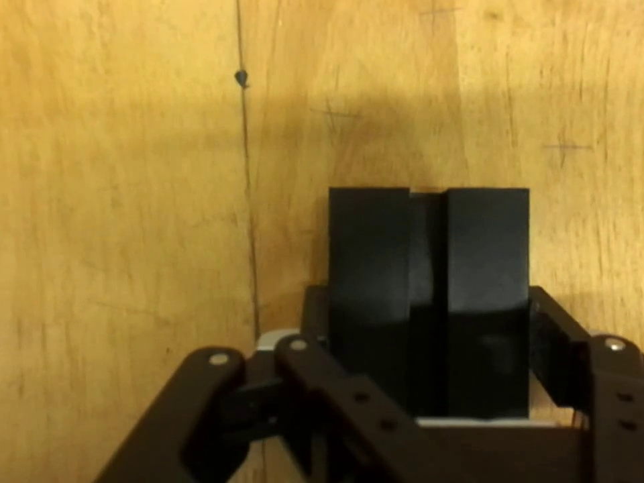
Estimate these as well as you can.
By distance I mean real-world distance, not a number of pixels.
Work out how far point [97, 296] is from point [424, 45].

The straight-line distance between point [97, 296] and point [424, 45] is 14.0 centimeters.

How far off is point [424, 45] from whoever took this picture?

From where the picture was taken, point [424, 45] is about 17.1 centimeters away.

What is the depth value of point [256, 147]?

The depth of point [256, 147] is 16.8 centimeters.

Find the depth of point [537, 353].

The distance between the lens and point [537, 353] is 15.0 centimeters.

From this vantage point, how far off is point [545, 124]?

Along the camera's viewing axis, point [545, 124] is 17.3 centimeters out.

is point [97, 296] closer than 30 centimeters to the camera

Yes.

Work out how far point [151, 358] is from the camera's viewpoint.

Point [151, 358] appears at a camera distance of 16.6 centimeters.

